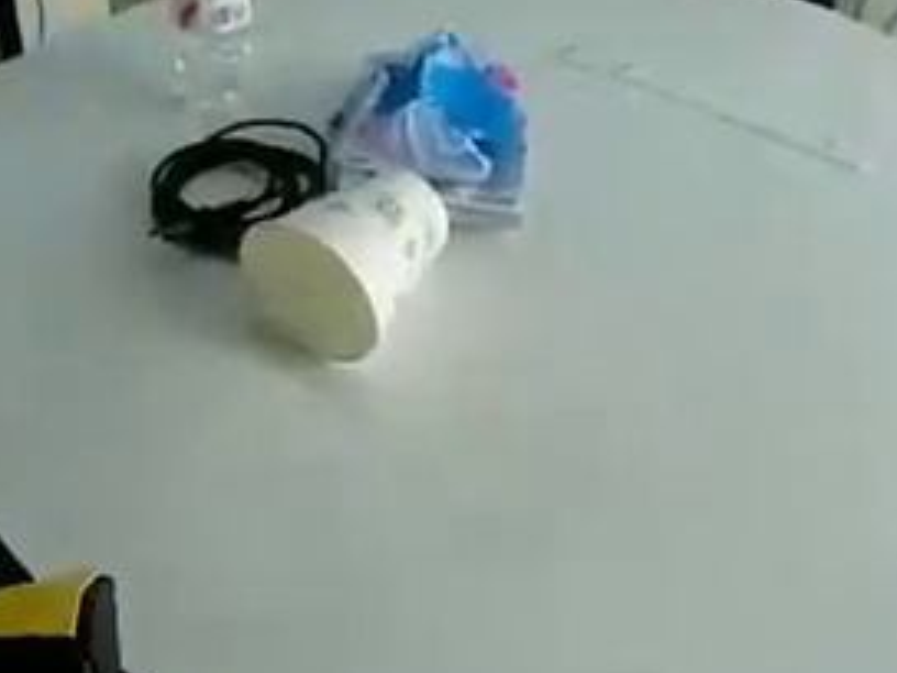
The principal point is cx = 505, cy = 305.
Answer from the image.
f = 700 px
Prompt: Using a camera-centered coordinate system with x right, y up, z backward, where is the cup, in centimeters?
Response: (-7.4, 0.8, -27.8)

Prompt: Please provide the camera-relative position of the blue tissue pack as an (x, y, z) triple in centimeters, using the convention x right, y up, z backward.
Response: (-4.6, 9.9, -39.1)

